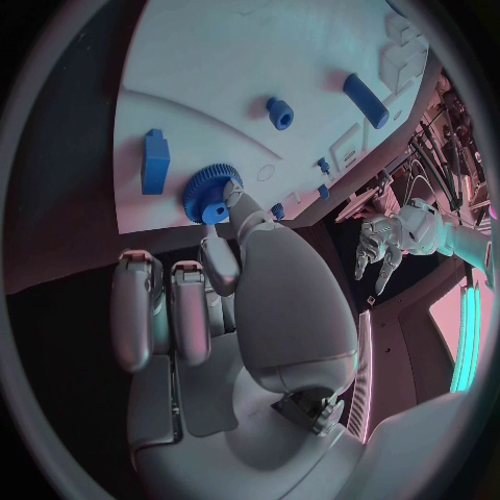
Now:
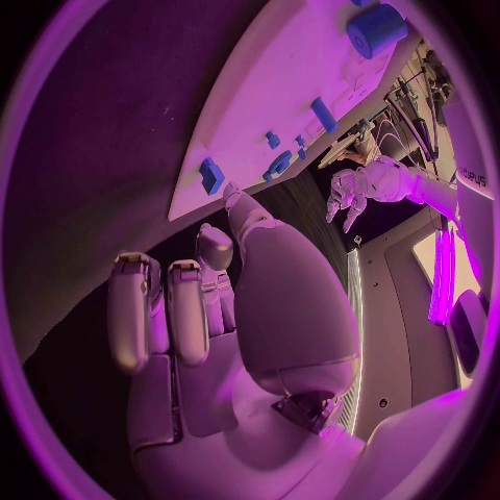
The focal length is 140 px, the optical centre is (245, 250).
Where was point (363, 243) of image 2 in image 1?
[376, 304]
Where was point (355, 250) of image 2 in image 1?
[368, 312]
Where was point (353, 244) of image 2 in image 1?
[366, 305]
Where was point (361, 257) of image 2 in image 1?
[374, 320]
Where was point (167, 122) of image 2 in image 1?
moved
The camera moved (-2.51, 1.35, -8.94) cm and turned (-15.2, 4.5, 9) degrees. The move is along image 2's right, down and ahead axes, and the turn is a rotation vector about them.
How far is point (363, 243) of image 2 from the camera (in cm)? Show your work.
In image 1: (376, 304)
Lens distortion: too large to triangulate
Depth by eye ≈ 238.9 cm
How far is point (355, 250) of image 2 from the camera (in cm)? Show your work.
In image 1: (368, 312)
Lens distortion: too large to triangulate
Depth by eye ≈ 244.1 cm
